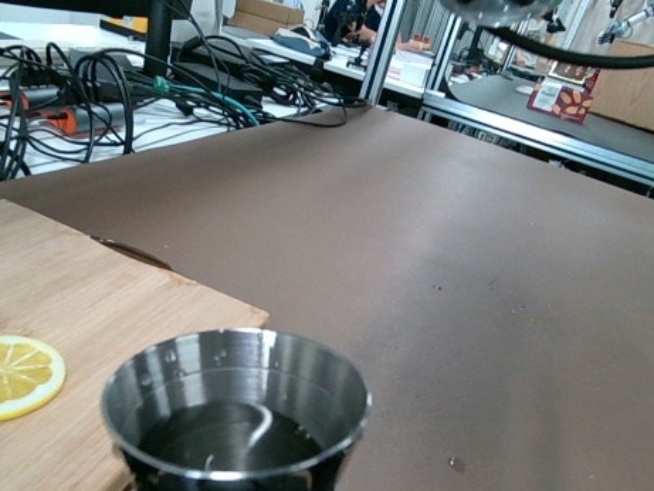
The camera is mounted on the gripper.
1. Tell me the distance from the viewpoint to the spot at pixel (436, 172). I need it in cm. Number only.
92.6
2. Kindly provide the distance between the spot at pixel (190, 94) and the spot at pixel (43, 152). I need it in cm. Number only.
36.7
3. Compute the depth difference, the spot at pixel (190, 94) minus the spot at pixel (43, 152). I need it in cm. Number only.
32.6
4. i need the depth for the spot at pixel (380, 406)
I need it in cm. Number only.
34.6
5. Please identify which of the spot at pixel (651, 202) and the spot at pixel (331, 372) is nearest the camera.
spot at pixel (331, 372)
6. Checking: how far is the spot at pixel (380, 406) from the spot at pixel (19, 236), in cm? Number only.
27.8
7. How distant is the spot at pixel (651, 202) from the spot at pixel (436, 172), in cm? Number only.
52.6
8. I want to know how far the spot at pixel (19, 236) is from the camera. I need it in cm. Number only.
37.6
